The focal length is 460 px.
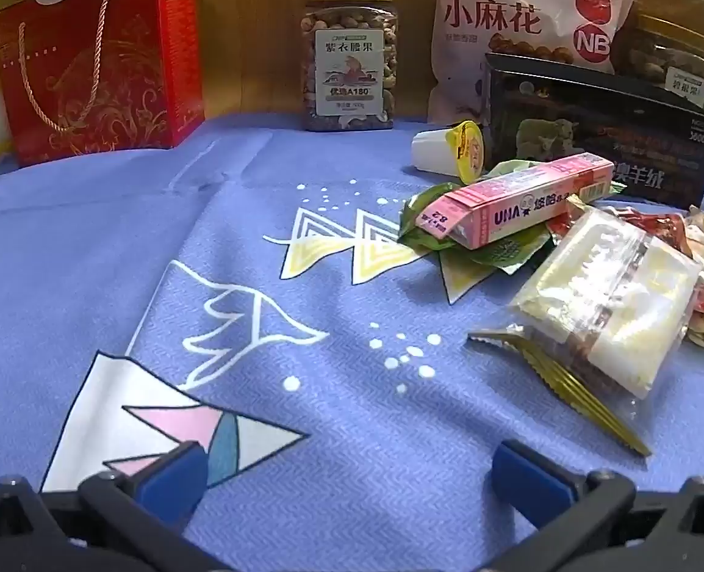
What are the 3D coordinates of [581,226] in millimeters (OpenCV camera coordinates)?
(102, -29, 185)

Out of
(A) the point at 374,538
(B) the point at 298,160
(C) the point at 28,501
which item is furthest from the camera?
(B) the point at 298,160

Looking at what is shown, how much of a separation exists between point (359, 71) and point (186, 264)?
11.01 inches

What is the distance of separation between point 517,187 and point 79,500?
0.709 feet

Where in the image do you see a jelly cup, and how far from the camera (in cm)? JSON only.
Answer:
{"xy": [452, 149], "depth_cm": 29.9}

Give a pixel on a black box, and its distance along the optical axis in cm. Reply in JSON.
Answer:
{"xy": [601, 129], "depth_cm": 29.9}

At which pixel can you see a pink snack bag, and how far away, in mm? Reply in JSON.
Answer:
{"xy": [522, 13], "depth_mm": 371}

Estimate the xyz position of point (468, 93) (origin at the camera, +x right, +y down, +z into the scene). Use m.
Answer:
(0.121, -0.205, 0.439)

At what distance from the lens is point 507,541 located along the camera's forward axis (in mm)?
118

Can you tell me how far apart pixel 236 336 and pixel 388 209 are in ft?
0.439

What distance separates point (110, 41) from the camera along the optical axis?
1.115ft

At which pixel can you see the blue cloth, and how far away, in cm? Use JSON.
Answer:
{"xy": [345, 312], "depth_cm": 19.9}

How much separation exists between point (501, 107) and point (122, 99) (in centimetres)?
34.2

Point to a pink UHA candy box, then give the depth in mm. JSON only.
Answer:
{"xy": [522, 199], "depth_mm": 212}

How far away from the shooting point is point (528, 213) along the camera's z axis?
0.218 meters

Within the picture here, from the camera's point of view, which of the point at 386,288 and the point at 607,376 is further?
the point at 386,288

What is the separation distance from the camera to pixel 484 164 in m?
0.351

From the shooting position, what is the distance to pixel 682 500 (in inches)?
2.61

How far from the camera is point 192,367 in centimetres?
17.5

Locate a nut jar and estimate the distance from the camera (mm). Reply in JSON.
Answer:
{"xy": [348, 56], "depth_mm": 391}

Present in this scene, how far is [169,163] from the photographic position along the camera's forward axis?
0.354 metres

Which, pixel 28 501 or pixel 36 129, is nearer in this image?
pixel 28 501

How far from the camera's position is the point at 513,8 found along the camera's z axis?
37.0 centimetres
